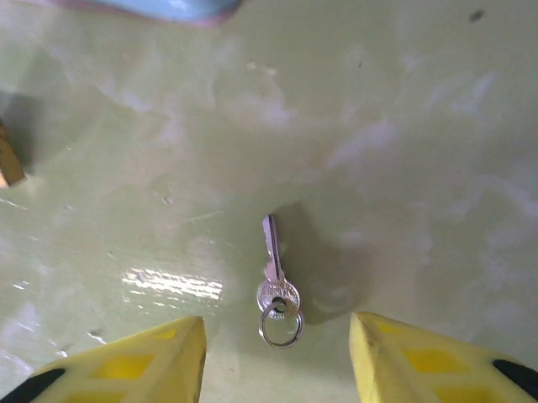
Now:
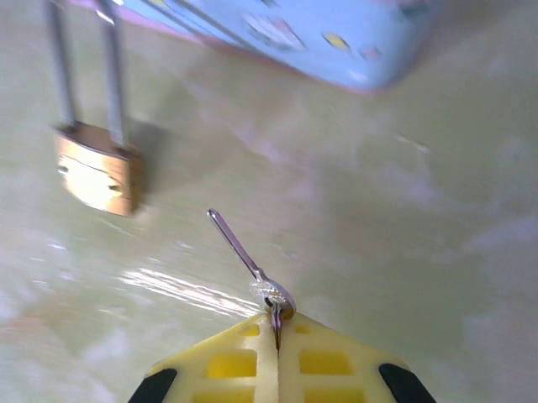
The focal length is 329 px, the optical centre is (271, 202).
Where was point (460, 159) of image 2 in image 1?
[308, 77]
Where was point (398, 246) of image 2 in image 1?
[264, 173]
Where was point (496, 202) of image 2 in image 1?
[348, 113]
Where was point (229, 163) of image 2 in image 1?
[99, 120]
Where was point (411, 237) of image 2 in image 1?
[275, 162]
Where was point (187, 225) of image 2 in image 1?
[71, 188]
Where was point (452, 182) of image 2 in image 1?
[304, 100]
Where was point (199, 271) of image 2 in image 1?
[90, 231]
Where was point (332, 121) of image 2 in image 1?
[185, 60]
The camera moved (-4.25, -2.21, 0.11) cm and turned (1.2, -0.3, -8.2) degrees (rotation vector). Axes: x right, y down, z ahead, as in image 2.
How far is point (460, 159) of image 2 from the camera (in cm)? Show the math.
In image 1: (308, 77)
Lens distortion: small
Without the rotation = (308, 77) rotated by (-1.2, 0.3, 8.2) degrees = (326, 91)
Parallax in x = 326 - 460 = -134 px
Pixels from centre = 326 - 271 = 55 px
Depth = (focal length * move right - pixels from centre * move ahead) / parallax = (329 * (-4.25) - 55 * 0.11) / (-134) = (-1398.25 - 6.05) / (-134) = -1404.3 / (-134) = 10.5 cm
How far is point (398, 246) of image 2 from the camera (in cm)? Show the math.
In image 1: (264, 173)
Lens distortion: small
Without the rotation = (264, 173) rotated by (-1.2, 0.3, 8.2) degrees = (269, 179)
Parallax in x = 269 - 398 = -129 px
Pixels from centre = 269 - 271 = -2 px
Depth = (focal length * move right - pixels from centre * move ahead) / parallax = (329 * (-4.25) - (-2) * 0.11) / (-129) = (-1398.25 - (-0.22)) / (-129) = -1398.03 / (-129) = 10.8 cm
